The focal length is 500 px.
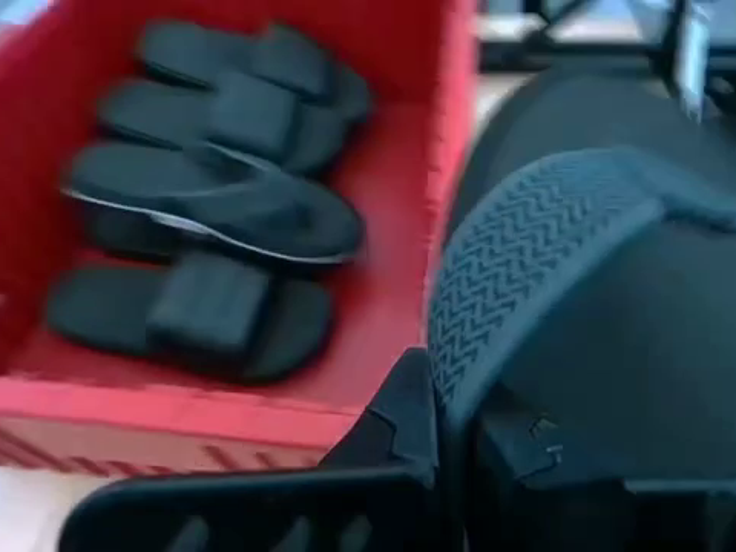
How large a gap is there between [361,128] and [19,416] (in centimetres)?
49.8

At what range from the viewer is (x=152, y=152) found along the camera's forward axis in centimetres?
50.7

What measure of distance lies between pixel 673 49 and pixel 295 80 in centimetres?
52.3

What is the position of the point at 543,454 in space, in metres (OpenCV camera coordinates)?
(0.022, 0.023, 0.061)

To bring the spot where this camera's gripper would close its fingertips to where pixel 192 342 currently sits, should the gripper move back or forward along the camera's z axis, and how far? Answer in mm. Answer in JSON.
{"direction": "forward", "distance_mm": 319}

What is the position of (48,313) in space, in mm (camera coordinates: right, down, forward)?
(-306, 36, 490)

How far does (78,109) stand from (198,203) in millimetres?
210

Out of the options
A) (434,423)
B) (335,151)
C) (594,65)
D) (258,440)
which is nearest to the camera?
(434,423)

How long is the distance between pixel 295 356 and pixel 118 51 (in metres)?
0.43

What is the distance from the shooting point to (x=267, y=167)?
493mm

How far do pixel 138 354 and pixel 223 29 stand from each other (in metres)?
0.40

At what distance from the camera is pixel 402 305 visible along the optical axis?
0.48m

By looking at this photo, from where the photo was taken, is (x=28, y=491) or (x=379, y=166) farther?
(x=379, y=166)

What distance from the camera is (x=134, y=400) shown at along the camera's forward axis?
0.24 metres

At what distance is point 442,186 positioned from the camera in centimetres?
31.4

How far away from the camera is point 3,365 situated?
18.20 inches

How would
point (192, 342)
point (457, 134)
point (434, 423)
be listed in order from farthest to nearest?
point (192, 342), point (457, 134), point (434, 423)

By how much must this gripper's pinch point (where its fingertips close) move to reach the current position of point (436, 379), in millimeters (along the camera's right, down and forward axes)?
(-4, -2, -21)

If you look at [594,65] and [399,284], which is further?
[594,65]

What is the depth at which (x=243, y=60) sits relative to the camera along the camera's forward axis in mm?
575

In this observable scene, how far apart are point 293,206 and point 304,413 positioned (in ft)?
0.91

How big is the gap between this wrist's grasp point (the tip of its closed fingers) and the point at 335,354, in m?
0.35

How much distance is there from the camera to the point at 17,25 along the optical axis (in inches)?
18.67

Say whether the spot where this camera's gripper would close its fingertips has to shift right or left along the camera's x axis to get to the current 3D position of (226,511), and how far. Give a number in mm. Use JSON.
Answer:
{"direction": "left", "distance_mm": 26}

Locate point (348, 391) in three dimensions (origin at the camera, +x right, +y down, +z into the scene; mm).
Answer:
(-16, 99, 425)

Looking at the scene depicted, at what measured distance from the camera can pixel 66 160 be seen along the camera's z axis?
0.53 meters

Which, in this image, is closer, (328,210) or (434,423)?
(434,423)
